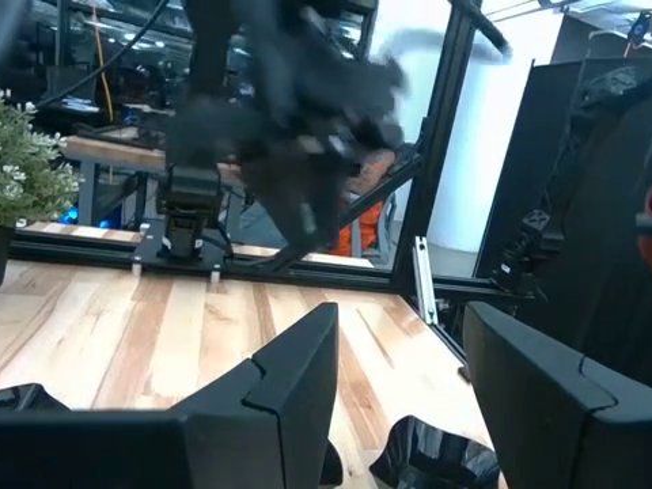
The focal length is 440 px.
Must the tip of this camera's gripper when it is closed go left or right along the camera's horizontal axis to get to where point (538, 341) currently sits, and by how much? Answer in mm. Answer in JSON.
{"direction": "right", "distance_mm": 19}

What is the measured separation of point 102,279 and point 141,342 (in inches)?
7.00

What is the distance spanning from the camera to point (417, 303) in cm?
69.2

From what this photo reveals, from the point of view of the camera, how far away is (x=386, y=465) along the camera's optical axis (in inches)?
13.00

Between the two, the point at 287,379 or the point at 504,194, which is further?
the point at 504,194

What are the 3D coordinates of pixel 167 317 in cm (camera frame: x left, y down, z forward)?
(18.3, 8.5, 52.9)

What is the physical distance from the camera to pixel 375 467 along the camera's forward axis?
33.5 cm

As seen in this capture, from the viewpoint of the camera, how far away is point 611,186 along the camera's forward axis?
6.721 ft

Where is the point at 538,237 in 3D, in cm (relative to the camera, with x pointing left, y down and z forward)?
(-36.9, -1.3, 73.3)

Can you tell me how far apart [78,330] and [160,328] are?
0.078 metres

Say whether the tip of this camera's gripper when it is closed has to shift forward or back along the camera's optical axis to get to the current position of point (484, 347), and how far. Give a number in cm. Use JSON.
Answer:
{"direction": "back", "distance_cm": 2.0}

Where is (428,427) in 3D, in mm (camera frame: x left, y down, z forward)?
(-84, 149, 350)

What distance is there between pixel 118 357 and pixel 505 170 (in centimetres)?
275.1

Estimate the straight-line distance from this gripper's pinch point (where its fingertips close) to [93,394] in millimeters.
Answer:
357

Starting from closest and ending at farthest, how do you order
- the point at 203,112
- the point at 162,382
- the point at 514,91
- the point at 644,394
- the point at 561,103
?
1. the point at 644,394
2. the point at 203,112
3. the point at 162,382
4. the point at 561,103
5. the point at 514,91

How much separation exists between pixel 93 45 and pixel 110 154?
2375 mm

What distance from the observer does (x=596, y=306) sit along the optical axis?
2.070 m

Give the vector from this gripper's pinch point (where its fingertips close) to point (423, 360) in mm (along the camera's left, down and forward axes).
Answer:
(-100, 122, 420)

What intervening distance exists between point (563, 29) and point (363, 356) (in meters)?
3.789

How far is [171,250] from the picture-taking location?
659 millimetres

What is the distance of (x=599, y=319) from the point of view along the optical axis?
2.056 metres

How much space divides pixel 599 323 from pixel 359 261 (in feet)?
5.999

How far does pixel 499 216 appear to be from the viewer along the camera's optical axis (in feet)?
9.057

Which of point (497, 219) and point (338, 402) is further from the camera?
point (497, 219)

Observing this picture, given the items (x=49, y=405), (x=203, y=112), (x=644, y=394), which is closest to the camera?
(x=644, y=394)

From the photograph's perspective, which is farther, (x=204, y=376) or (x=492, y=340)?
(x=204, y=376)

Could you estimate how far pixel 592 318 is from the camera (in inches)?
82.22
